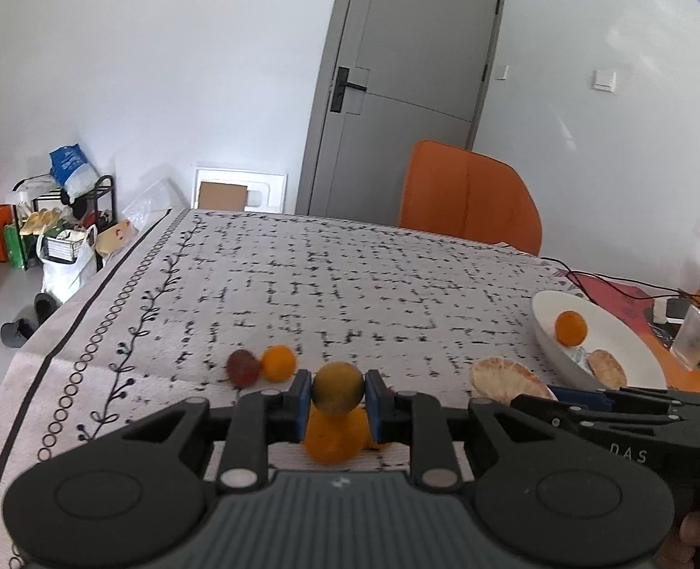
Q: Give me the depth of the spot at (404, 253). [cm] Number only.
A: 47.8
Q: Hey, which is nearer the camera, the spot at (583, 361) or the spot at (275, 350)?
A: spot at (275, 350)
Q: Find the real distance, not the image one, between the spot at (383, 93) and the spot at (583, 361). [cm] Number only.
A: 159.2
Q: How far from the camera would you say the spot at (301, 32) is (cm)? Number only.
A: 129.8
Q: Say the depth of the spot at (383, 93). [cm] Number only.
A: 152.0
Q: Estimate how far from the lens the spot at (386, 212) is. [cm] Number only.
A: 185.3
